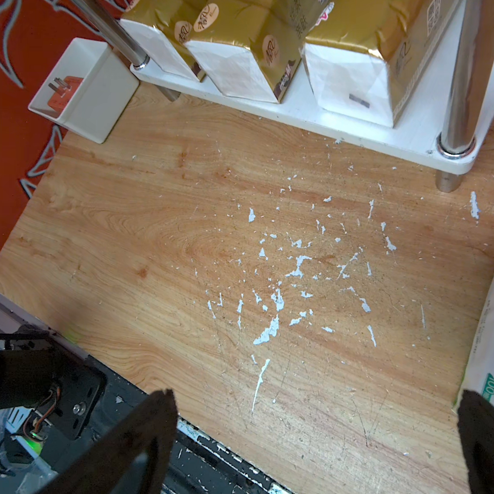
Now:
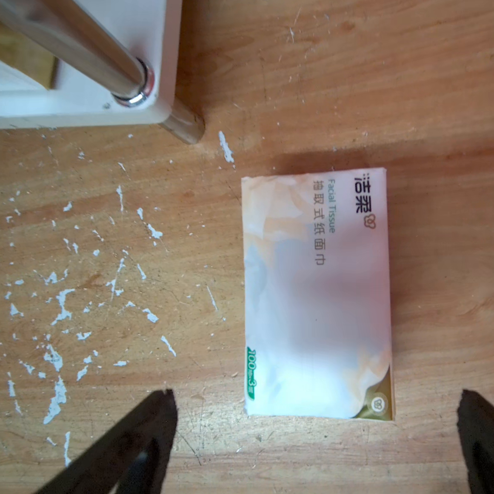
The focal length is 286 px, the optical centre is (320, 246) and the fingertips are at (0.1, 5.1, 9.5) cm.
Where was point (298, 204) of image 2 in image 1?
out of view
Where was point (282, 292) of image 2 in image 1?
out of view
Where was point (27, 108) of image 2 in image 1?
[368, 134]
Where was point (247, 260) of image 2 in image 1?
out of view
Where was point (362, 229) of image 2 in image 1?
out of view
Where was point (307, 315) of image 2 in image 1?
out of view
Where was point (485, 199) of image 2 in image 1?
out of view
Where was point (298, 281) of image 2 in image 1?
out of view
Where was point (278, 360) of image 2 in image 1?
out of view
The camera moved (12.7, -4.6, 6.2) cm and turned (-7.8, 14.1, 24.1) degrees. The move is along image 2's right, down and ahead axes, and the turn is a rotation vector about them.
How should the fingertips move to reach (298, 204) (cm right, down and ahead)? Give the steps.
Match in image 1: out of view, so can't triangulate
Depth ≈ 16.9 cm
Right of the camera ≈ -1.3 cm
Down from the camera ≈ -2.3 cm
Offset = (right, down, depth) - fingertips = (-1.3, -2.3, 16.9) - (0.1, 5.1, 9.5) = (-1.4, -7.4, 7.4) cm
Is that point where the fingertips would close? no
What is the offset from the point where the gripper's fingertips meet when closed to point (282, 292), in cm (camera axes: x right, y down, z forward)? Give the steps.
Match in image 1: out of view, so can't triangulate
Depth ≈ 16.5 cm
Right of the camera ≈ -2.2 cm
Down from the camera ≈ 2.5 cm
Offset = (right, down, depth) - fingertips = (-2.2, 2.5, 16.5) - (0.1, 5.1, 9.5) = (-2.3, -2.6, 7.0) cm
Is that point where the fingertips would close? no
